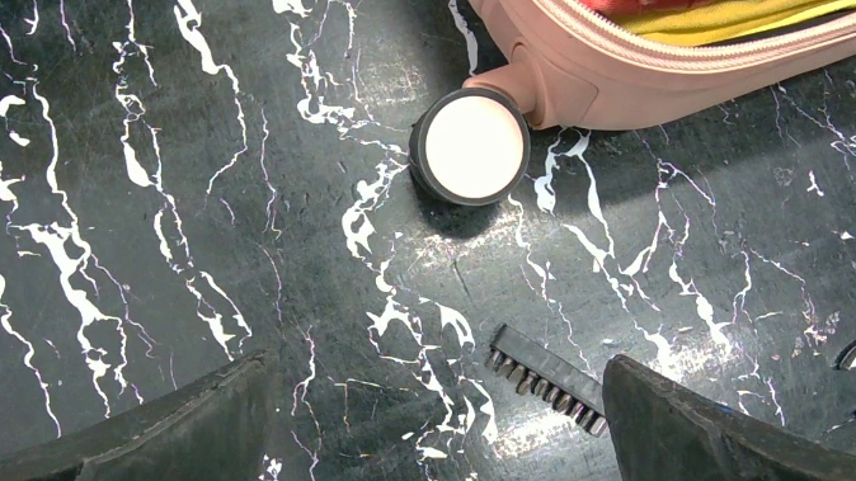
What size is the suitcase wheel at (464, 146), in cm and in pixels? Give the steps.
Actual size ~ 5.6 cm
Edge pixels: (410, 146), (528, 146)
Size in the image = 528 - 410 = 118 px
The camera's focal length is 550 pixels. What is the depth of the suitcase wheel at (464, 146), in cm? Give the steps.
Distance from the camera = focal length * actual size / size in the image = 550 * 5.6 / 118 = 26.1 cm
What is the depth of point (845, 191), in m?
0.319
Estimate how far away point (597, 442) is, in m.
0.299
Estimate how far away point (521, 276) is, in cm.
30.4
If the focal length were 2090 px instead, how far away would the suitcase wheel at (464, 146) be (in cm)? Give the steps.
Distance from the camera = focal length * actual size / size in the image = 2090 * 5.6 / 118 = 99.2 cm
